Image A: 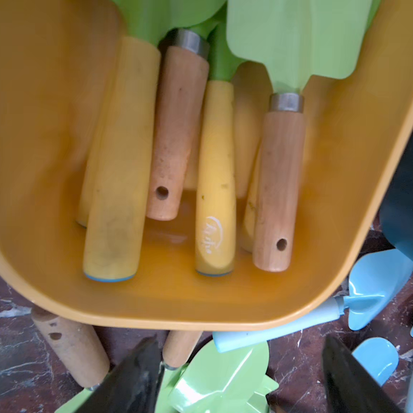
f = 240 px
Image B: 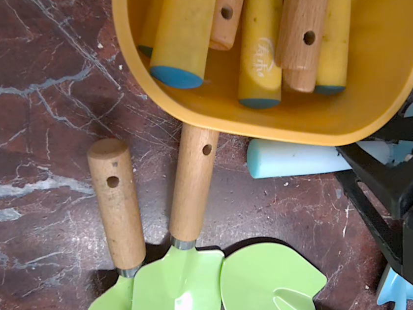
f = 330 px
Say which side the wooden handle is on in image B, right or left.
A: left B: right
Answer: A: left
